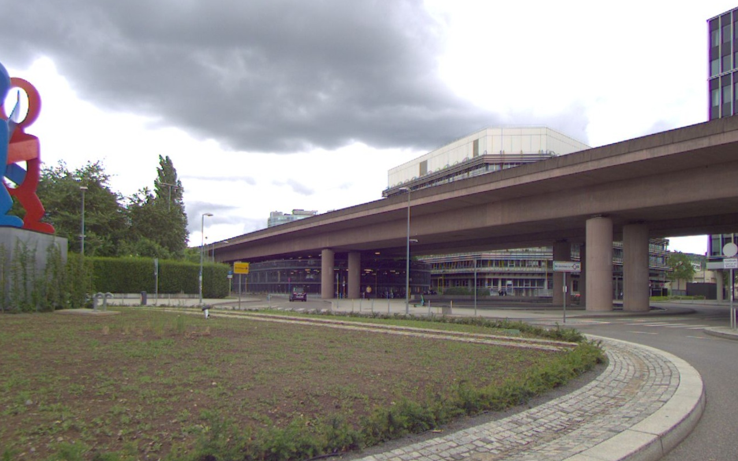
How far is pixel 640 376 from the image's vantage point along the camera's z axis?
28.1ft

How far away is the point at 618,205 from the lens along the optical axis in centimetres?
4745

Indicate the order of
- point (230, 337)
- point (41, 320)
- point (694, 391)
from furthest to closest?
point (41, 320) → point (230, 337) → point (694, 391)

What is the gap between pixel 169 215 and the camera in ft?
221

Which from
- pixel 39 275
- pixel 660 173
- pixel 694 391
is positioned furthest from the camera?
pixel 660 173

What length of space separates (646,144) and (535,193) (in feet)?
44.7

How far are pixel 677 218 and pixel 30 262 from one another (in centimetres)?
5811

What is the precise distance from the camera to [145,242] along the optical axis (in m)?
60.7

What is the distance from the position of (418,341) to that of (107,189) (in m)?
57.9

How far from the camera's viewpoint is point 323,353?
8912 millimetres

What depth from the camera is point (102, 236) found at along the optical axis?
58308 millimetres

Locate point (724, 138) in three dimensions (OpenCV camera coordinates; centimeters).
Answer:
(2169, -528, 3713)

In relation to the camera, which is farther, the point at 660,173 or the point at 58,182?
the point at 58,182

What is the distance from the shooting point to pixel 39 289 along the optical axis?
1604cm

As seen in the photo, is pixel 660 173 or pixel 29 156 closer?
pixel 29 156

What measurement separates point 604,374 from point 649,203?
4162 centimetres

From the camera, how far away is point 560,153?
152ft

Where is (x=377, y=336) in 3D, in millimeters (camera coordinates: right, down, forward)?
(166, 2177, 12028)

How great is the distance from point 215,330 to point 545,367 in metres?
6.74

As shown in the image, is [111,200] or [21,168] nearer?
[21,168]

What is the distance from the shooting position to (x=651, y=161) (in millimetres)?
42830

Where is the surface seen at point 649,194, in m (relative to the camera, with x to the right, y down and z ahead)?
(20.83, -2.47, 44.49)

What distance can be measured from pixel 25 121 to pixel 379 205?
2033 inches
